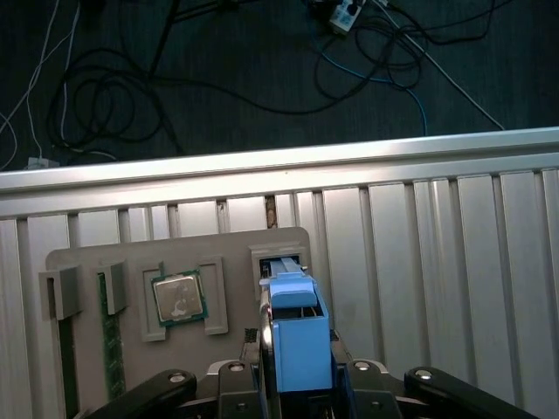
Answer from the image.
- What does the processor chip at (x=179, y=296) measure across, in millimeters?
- It measures about 35 mm.
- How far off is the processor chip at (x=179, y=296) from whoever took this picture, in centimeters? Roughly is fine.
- Close to 26 cm.
